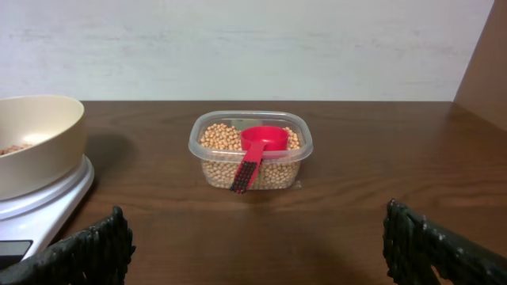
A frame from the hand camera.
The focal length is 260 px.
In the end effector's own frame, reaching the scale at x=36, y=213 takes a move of 9 inches left, 5 inches down and 6 inches forward.
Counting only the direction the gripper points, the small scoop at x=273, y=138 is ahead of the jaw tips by 10 inches.
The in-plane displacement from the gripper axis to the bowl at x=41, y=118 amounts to 12 inches left and 2 inches down.
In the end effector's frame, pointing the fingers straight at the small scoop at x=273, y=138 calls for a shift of 1 inch right and 3 inches down.
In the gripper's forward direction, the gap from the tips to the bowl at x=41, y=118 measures 10 inches.
